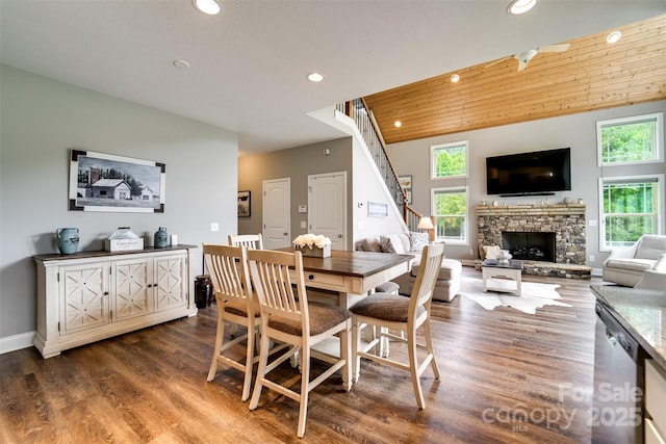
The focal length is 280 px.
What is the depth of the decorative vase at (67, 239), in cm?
281.4
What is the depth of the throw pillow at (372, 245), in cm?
491.8
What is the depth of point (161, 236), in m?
3.484
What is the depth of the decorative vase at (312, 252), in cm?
263.7
